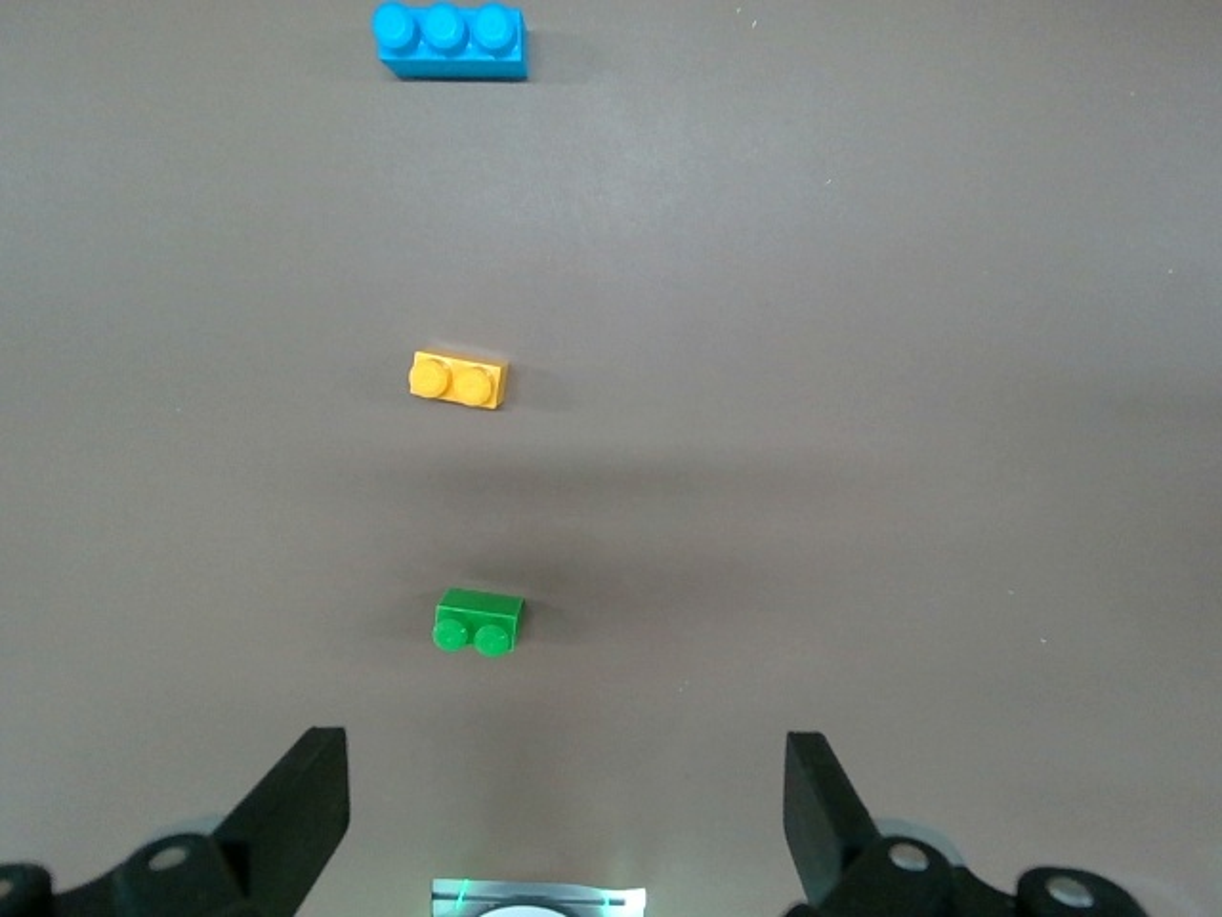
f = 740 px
Please work out how wide the green two-stud brick at (478, 623) is. In mm, please. 64
Guess how far the blue three-stud brick at (451, 39) is from the lens. In mm, please. 469
Now find how far the green two-stud brick at (478, 623) is from the blue three-stud brick at (451, 39). In mm, please. 408
